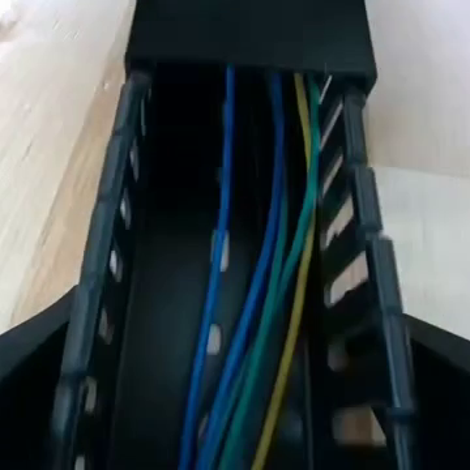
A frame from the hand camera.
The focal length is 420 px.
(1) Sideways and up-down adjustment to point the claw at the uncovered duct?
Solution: Left: 2.5 centimetres, then up: 2.4 centimetres.
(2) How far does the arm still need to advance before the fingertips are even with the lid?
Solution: 1.0 centimetres.
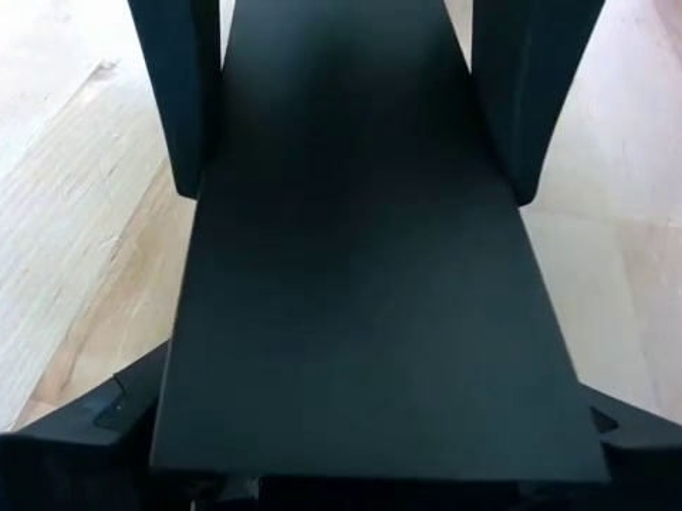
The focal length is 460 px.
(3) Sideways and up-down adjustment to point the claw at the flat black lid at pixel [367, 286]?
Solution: Right: 0.2 centimetres, then up: 2.8 centimetres.
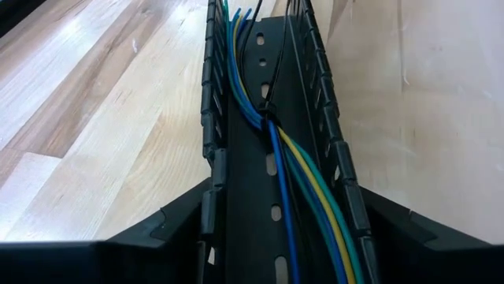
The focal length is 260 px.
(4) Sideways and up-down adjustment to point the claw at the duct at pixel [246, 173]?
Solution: Left: 1.4 centimetres, then up: 0.0 centimetres.
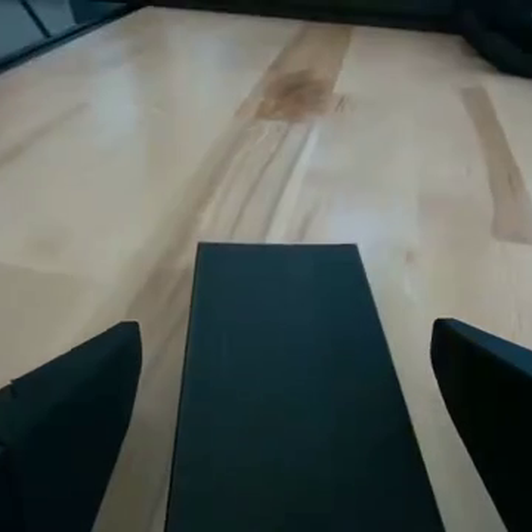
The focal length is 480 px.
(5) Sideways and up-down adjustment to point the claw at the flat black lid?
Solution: Left: 0.6 centimetres, then down: 0.2 centimetres.
